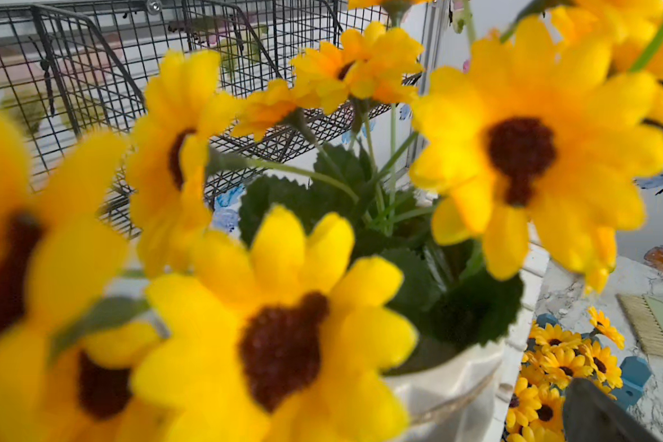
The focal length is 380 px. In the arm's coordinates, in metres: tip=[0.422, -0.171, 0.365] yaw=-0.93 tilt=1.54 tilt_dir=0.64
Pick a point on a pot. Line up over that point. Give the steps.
Pot: pixel (438, 419)
Spot straight below the gripper: (370, 392)
Error right in the image: about 0.018 m
Error up in the image: about -0.001 m
Image right, in the arm's axes = (cos(yaw), sin(yaw)) = (cos(-0.93), sin(-0.93)) = (0.598, -0.802)
Image up, in the arm's axes = (-sin(yaw), cos(yaw)) = (0.802, 0.598)
Move = error right * image right + error up * image up = 0.018 * (0.598, -0.802) + (-0.001) * (0.802, 0.598) = (0.010, -0.015) m
Goal = tip + move = (0.422, -0.171) + (0.010, -0.015) = (0.432, -0.186) m
Length of the move = sqrt(0.010^2 + (-0.015)^2) = 0.018 m
Lined up before the move (within 0.02 m)? 0.018 < 0.02, so yes
